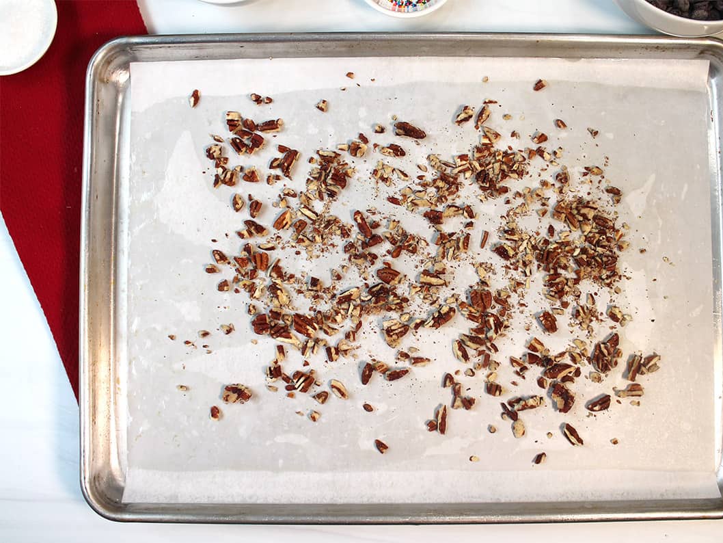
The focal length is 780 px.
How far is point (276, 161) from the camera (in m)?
0.534
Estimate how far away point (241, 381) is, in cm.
53.5
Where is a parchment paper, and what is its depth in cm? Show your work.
Position in the image: (347, 435)
Edge pixels: (121, 308), (712, 275)
Size in the image = sqrt((712 - 121)**2 + (308 - 275)**2) = 592 px
Physical size ~ 40.6 cm
Depth = focal length * physical size / size in the image = 780 * 40.6 / 592 = 53.5 cm
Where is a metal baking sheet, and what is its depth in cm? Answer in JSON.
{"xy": [578, 507], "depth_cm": 53.0}
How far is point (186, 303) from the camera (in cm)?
53.7
